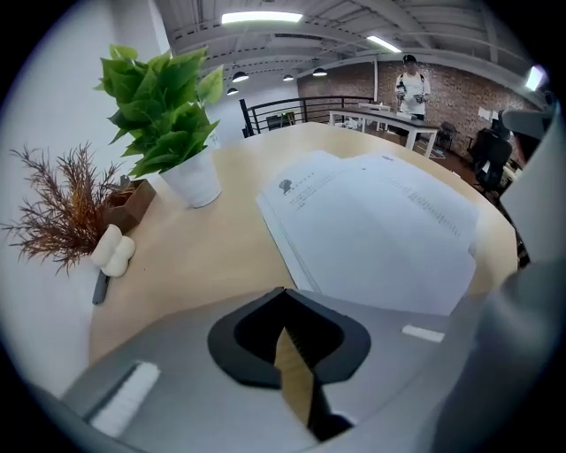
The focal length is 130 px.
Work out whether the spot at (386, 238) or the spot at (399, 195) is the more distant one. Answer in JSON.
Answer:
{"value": "spot at (399, 195)"}
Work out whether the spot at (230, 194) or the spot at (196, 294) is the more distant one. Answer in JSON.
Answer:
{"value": "spot at (230, 194)"}
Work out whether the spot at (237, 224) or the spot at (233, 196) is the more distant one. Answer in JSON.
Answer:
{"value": "spot at (233, 196)"}
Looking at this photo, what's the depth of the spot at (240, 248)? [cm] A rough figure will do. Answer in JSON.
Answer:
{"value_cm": 16}
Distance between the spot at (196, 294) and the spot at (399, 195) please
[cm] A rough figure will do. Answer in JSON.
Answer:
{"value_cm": 30}
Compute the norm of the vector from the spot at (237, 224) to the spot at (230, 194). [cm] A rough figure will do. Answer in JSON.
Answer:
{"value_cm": 9}
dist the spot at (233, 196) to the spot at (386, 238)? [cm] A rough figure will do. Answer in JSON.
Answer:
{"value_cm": 25}
